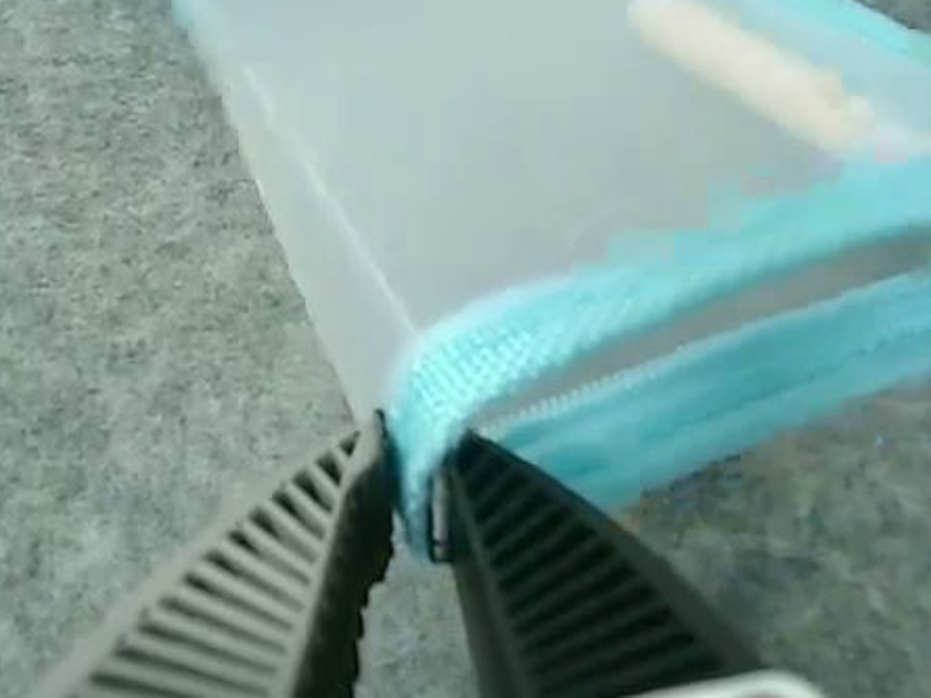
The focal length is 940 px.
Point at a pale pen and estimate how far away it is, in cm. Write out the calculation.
Location: (745, 65)
Edge pixels: (628, 6), (867, 131)
Span in the image = √((867 - 628)² + (131 - 6)²) = 270 px
Physical span ≈ 6.5 cm
Depth = focal length · physical span / span in the image = 940 · 6.5 / 270 = 22.6 cm
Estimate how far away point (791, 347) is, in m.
0.154
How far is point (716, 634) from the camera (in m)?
0.085
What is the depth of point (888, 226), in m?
0.147
